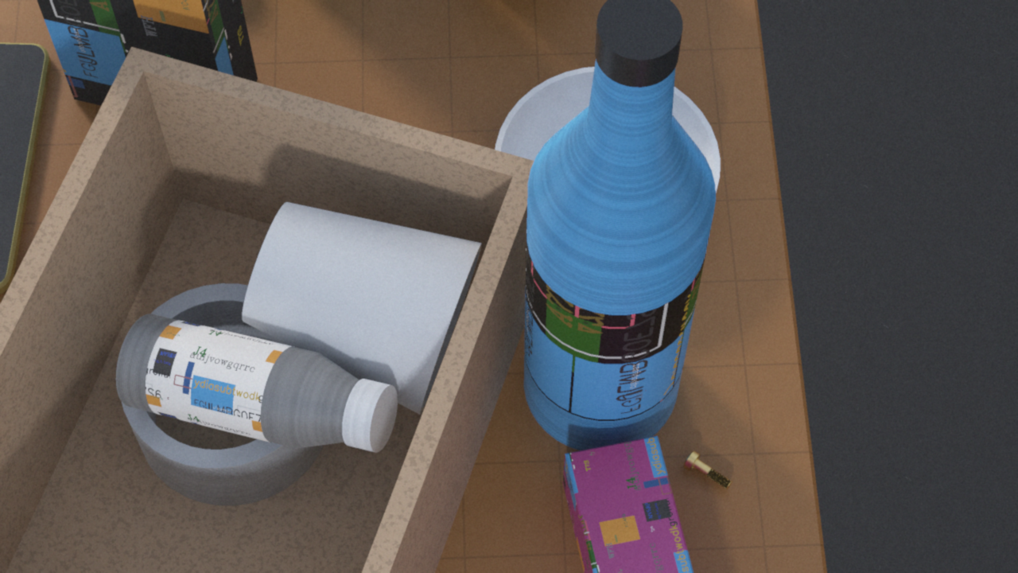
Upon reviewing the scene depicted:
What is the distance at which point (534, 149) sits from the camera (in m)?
0.966

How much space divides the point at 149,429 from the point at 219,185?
144mm

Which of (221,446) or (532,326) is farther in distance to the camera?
(221,446)

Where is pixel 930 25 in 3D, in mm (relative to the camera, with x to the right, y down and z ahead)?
(479, -296, 2112)

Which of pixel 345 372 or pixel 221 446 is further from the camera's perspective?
pixel 221 446

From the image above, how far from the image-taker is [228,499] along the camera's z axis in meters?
0.874

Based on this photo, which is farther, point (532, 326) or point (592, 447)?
point (592, 447)

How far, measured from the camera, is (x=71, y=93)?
99.2cm

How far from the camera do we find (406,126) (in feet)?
2.760

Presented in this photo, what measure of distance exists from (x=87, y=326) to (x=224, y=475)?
101mm

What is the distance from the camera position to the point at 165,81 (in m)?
0.857

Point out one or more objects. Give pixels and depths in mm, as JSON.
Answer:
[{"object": "cup", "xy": [362, 294], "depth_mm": 812}, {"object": "bolt", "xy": [705, 469], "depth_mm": 886}]

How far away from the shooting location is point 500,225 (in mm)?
818

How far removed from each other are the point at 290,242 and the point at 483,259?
8.6cm

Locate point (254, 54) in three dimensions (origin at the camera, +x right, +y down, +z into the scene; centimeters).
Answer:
(-13.8, -12.5, 100.3)

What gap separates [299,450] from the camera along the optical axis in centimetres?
86.4

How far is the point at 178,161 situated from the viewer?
923mm

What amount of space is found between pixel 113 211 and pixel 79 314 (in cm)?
5.1
